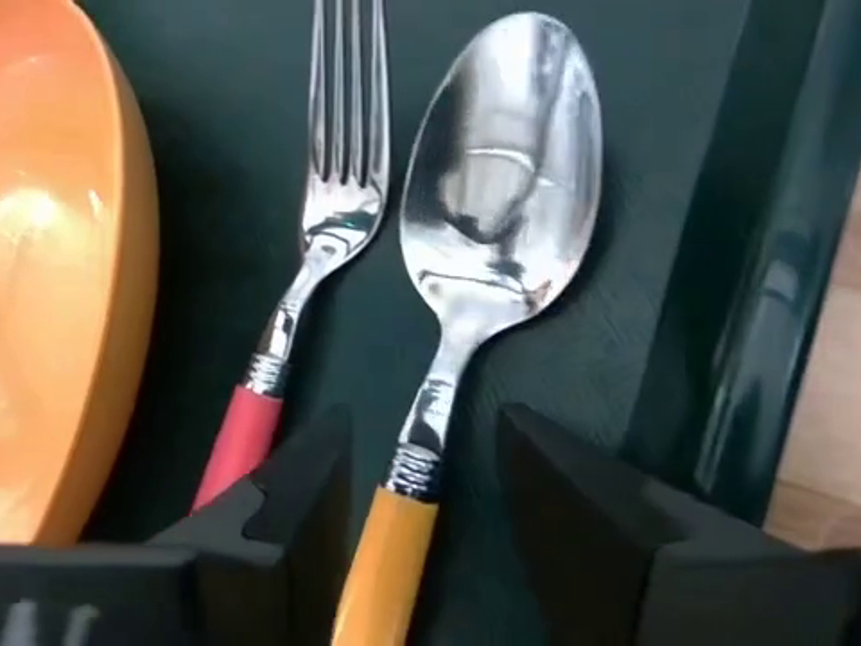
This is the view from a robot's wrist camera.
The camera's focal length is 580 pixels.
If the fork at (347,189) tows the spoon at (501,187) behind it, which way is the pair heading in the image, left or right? Left.
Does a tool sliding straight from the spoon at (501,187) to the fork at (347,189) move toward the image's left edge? Yes.
